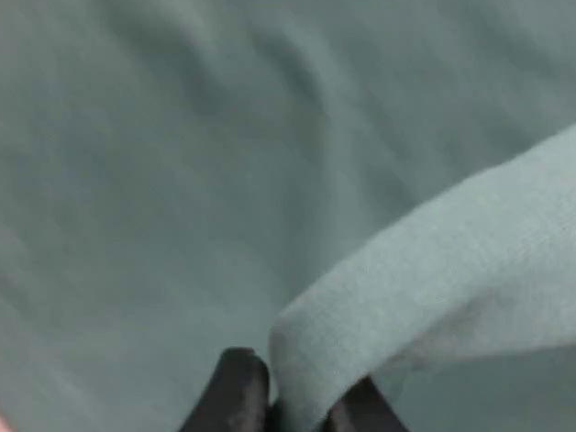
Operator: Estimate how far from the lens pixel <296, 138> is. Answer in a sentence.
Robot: From the lens, pixel <296, 138> is about 9.5 in away.
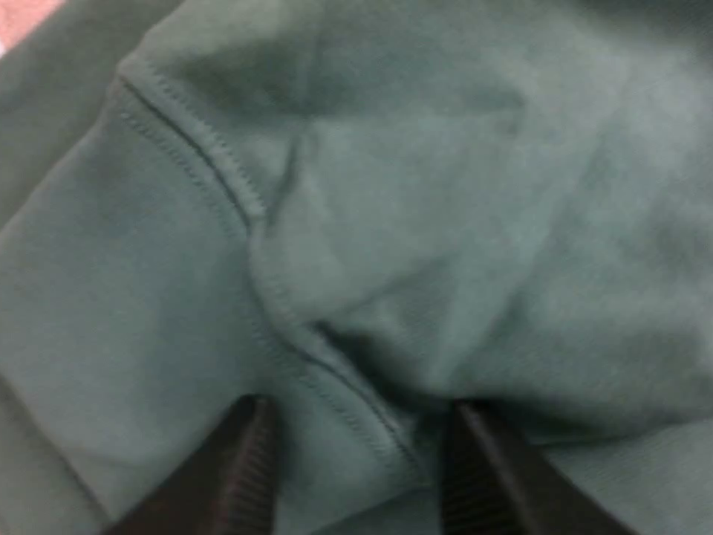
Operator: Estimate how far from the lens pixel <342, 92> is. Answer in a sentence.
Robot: From the lens, pixel <342, 92> is about 3.9 in away.
